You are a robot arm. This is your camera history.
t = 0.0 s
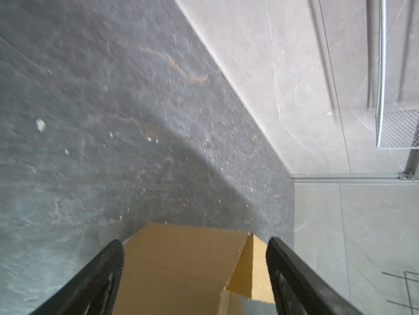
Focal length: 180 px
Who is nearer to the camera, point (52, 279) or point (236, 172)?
point (52, 279)
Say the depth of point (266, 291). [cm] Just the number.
17.5
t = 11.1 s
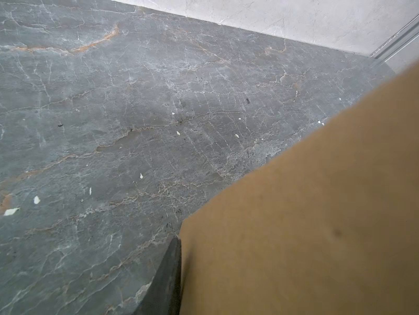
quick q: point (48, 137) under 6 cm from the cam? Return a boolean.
false
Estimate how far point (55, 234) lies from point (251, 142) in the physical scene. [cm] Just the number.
19.9
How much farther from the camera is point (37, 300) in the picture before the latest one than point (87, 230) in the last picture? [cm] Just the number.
3.9
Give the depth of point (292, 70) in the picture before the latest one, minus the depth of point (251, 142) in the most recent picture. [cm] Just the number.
24.6
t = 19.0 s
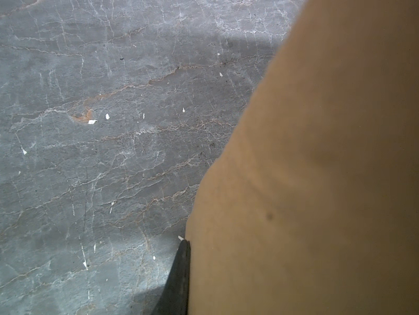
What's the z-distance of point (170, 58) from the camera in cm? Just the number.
18.3
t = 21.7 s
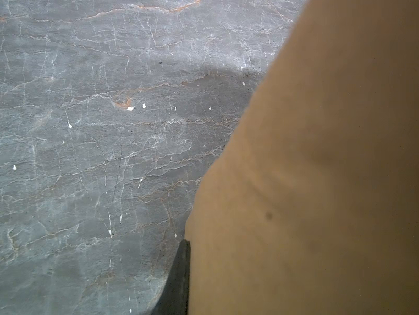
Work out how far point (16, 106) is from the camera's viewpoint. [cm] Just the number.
15.6
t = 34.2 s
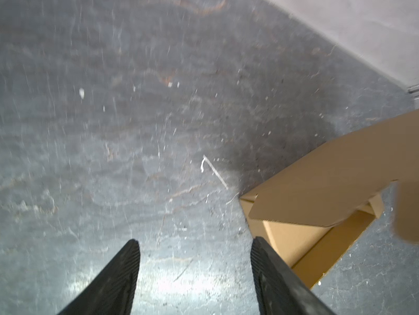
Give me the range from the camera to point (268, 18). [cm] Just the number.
40.1
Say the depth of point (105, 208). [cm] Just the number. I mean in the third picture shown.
14.6
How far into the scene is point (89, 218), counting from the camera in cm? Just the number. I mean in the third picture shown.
14.2
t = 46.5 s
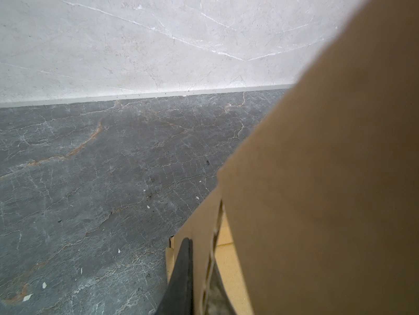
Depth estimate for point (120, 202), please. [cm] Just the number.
23.6
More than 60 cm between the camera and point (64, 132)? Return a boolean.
false
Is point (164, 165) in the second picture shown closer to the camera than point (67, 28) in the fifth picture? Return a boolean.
true
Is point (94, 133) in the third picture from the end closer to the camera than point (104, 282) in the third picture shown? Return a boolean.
false
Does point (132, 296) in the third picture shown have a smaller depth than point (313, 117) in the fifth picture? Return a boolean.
true
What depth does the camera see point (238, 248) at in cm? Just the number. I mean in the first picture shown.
16.7
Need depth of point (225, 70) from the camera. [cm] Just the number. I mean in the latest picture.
43.5
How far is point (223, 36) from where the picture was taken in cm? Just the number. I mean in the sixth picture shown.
36.6
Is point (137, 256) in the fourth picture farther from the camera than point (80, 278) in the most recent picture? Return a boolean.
false
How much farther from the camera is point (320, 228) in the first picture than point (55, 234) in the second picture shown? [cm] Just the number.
74.3
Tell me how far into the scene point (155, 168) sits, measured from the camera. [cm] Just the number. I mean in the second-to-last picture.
26.6
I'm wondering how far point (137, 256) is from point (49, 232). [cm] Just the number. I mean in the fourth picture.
7.1
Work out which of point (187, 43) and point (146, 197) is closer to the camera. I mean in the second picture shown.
point (146, 197)
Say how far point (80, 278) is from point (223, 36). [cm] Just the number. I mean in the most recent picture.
43.6
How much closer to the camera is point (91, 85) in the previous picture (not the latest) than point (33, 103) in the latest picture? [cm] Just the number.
4.2
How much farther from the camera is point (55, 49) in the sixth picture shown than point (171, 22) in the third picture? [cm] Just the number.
7.0
